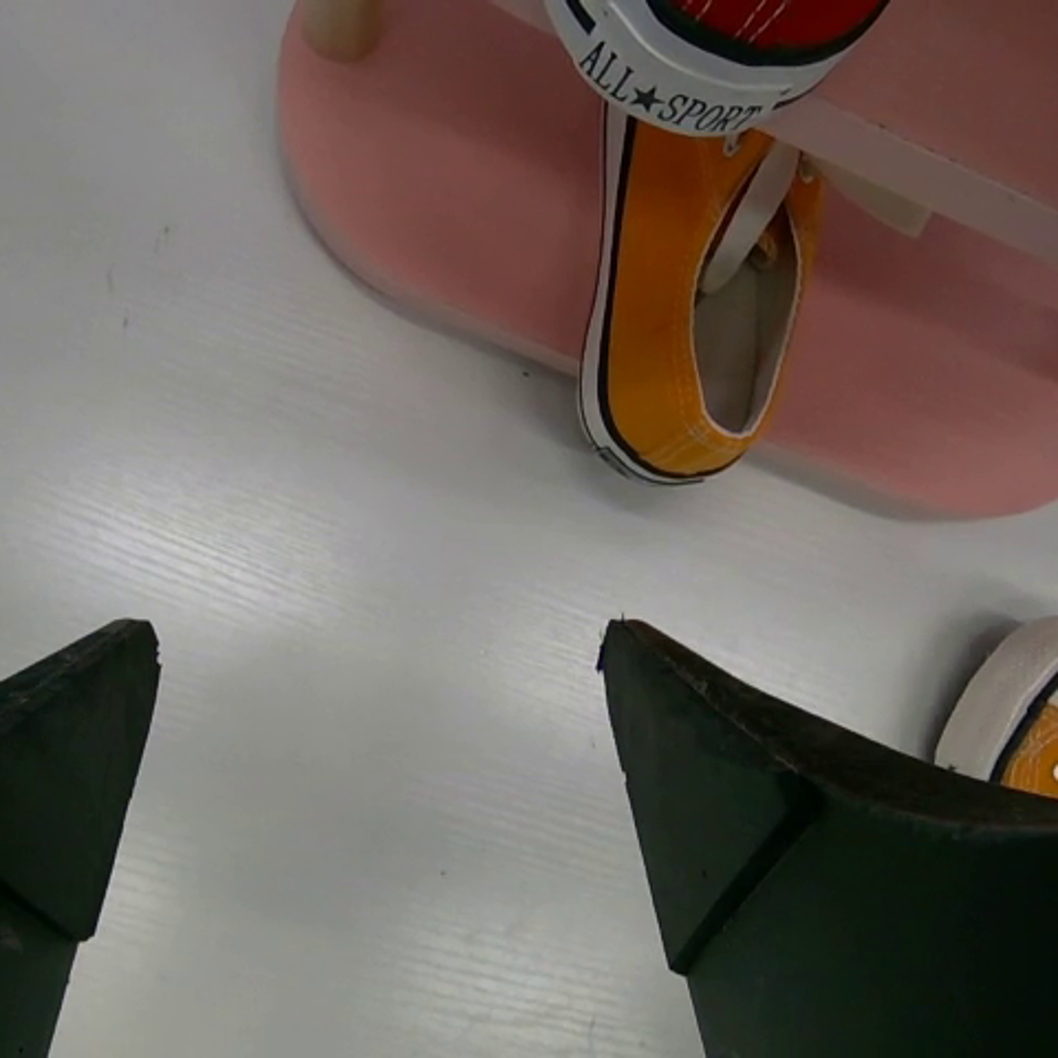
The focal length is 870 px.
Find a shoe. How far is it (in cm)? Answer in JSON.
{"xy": [710, 225], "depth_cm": 28.4}
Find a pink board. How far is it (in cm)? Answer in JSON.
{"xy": [441, 155], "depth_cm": 33.8}
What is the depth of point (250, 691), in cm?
33.2
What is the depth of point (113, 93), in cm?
34.9
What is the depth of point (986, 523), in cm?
39.0
